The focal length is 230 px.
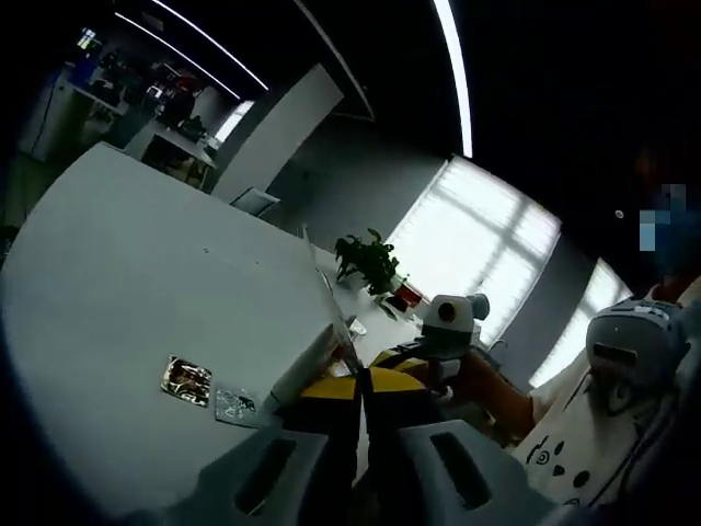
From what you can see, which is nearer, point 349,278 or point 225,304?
point 225,304

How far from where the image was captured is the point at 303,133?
2.81 meters

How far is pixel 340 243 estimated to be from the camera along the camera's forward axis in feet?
4.08

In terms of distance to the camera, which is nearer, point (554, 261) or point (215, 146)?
point (554, 261)

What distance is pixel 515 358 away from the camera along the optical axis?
74.57 inches

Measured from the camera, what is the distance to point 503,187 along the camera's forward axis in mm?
2372

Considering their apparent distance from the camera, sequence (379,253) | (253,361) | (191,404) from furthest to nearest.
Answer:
(379,253), (253,361), (191,404)

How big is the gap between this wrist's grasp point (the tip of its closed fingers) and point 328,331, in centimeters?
11.9

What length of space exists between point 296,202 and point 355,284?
2518mm

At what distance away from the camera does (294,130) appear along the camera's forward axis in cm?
266.3

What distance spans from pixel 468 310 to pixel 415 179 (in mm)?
2857

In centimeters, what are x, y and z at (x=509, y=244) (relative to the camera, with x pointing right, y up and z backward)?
(176.7, 20.4, -224.1)

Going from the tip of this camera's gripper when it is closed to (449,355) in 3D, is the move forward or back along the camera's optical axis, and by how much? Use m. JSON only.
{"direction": "forward", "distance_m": 0.106}

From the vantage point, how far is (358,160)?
3.14 meters

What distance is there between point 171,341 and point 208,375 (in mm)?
72

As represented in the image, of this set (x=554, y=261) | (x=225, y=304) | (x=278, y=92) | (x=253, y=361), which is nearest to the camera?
(x=253, y=361)

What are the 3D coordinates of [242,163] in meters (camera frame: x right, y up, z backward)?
(-1.403, 1.219, -2.430)

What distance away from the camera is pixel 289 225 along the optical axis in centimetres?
330.2

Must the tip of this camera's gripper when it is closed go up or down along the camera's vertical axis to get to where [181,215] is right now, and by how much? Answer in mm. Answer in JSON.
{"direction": "up", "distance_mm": 196}

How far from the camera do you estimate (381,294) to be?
142.0cm

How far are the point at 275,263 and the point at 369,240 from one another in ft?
6.83

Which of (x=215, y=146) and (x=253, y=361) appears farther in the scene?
(x=215, y=146)

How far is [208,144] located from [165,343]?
207.42 inches

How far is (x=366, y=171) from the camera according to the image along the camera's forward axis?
3.06 metres

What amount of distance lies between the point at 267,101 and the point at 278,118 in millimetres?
356

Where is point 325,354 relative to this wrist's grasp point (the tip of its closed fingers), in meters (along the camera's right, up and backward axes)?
(-0.032, -0.053, -0.121)

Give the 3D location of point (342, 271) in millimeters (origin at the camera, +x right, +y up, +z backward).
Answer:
(-73, -44, -1203)
